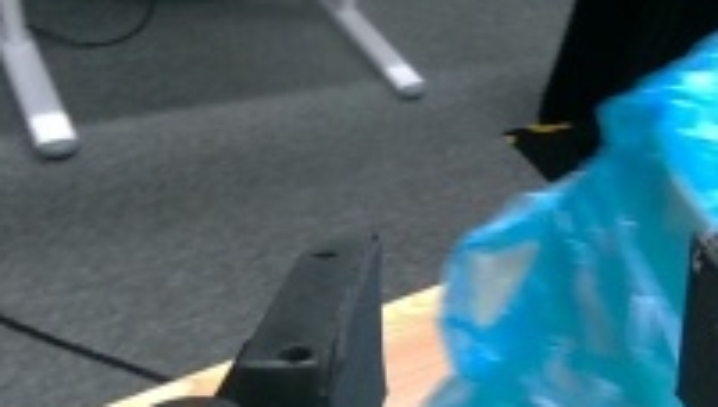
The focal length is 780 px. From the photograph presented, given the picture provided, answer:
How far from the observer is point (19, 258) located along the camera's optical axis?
1281mm

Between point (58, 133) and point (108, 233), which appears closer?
point (108, 233)

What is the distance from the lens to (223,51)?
1.796 meters

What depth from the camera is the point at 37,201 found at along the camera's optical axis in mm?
1381

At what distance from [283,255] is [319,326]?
1.284 m

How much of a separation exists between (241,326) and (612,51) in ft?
2.871

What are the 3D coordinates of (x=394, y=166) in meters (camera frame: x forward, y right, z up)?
(1.582, 0.077, 0.074)

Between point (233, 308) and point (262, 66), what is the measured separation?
701 millimetres

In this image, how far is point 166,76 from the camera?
66.80 inches

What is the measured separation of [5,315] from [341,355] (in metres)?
1.239

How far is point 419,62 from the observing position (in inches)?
74.38

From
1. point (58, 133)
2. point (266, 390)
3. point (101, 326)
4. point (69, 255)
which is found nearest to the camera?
point (266, 390)

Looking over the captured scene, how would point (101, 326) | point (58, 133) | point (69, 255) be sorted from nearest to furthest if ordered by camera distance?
point (101, 326), point (69, 255), point (58, 133)

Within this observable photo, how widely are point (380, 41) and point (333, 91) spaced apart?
21.3 cm

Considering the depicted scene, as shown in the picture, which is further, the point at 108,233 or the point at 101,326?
the point at 108,233

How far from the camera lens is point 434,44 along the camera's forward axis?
1957 millimetres

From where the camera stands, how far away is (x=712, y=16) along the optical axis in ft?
4.424

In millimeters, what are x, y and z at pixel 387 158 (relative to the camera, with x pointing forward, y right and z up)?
(1591, 63, 89)

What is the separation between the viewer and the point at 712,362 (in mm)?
89

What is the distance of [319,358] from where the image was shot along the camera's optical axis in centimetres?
7.6

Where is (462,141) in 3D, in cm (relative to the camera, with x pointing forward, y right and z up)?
(167.6, 22.8, 13.4)

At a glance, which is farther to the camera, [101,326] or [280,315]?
[101,326]

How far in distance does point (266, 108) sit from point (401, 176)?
0.326 meters
